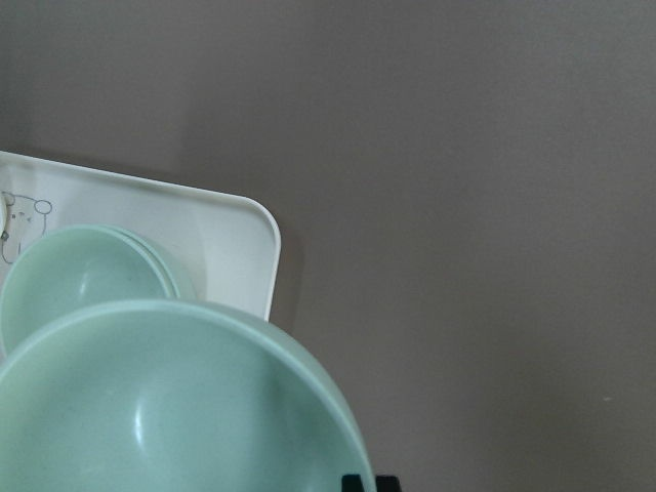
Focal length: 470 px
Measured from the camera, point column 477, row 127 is 31.9 cm away.
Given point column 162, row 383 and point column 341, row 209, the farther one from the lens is point column 341, row 209.
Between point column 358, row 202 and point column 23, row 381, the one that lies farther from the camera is point column 358, row 202.
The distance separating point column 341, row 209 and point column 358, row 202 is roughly 1.3 cm.
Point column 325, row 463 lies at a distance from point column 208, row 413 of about 5.5 cm.
